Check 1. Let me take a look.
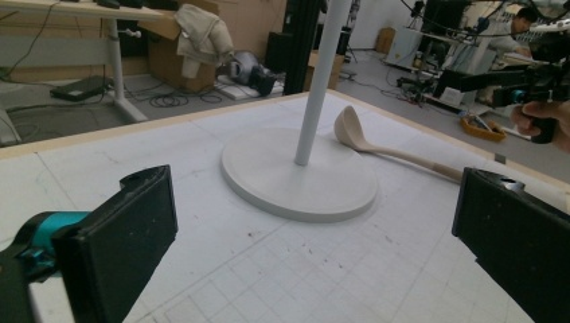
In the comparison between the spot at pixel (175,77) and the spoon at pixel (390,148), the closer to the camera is the spoon at pixel (390,148).
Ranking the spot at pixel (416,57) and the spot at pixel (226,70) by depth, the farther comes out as the spot at pixel (416,57).
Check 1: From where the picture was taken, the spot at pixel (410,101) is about 11.1 feet away.
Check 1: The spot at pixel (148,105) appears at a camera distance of 6.3 feet.
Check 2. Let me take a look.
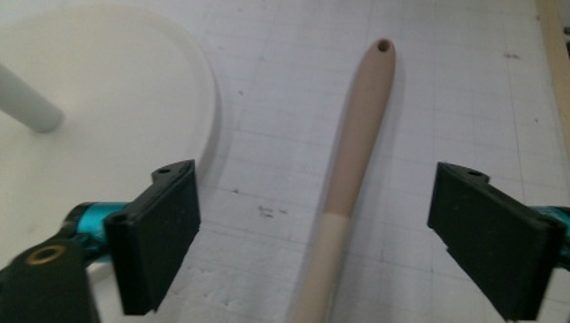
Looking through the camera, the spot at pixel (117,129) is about 0.6 feet away.
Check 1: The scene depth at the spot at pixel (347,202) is 1.1 feet.
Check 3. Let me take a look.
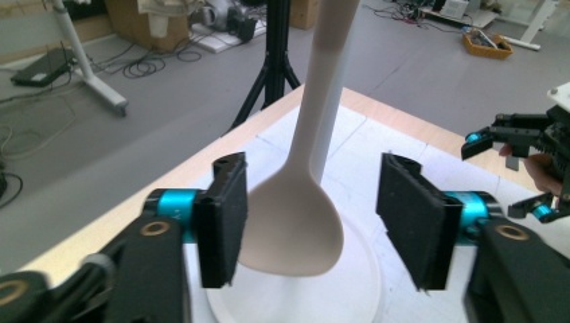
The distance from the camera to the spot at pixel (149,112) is 5.1 feet.
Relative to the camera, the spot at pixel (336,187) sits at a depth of 1.5 feet.
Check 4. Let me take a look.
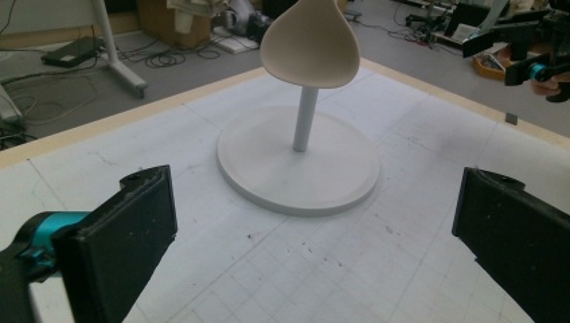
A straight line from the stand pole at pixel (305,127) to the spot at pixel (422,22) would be 12.8 feet long.
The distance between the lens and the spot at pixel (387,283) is 0.8 feet.
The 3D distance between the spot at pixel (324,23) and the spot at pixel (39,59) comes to 7.2 feet.
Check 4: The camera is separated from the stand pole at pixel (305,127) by 1.1 feet.
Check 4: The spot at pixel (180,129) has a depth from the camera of 1.3 feet.
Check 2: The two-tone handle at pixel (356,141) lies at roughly 0.5 feet from the camera.
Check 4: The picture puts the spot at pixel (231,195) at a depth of 1.0 feet.
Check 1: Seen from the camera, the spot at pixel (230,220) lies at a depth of 0.9 feet.
